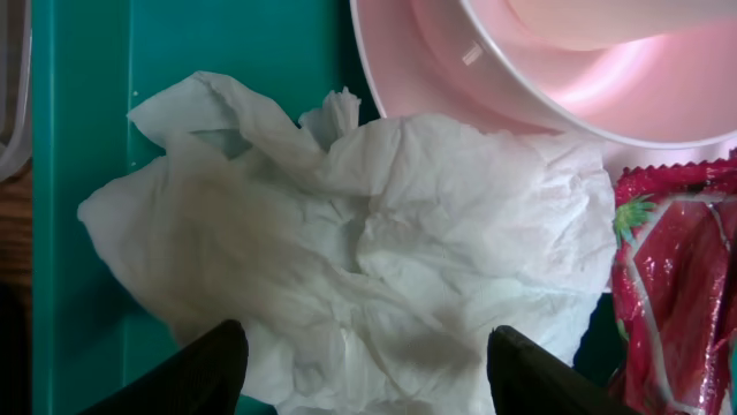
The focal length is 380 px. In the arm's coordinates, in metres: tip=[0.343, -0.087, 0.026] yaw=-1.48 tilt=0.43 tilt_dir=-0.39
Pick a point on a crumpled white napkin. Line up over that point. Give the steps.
Crumpled white napkin: pixel (358, 249)
Going straight down, the gripper lands at: (361, 332)
Offset right in the picture ≈ -0.002 m
Offset up in the picture ≈ 0.022 m
Picture right, in the arm's axes = (cos(yaw), sin(yaw)) = (cos(-1.48), sin(-1.48)) = (0.091, -0.996)
Picture up, in the arm's axes = (-sin(yaw), cos(yaw)) = (0.996, 0.091)
Move = offset right * picture right + offset up * picture up = -0.002 * (0.091, -0.996) + 0.022 * (0.996, 0.091) = (0.022, 0.004) m
Target = tip + move = (0.343, -0.087) + (0.022, 0.004) = (0.365, -0.083) m
Length of the move = sqrt(0.022^2 + 0.004^2) = 0.022 m
Already lined up (within 0.02 m)? 0.022 >= 0.02, so no
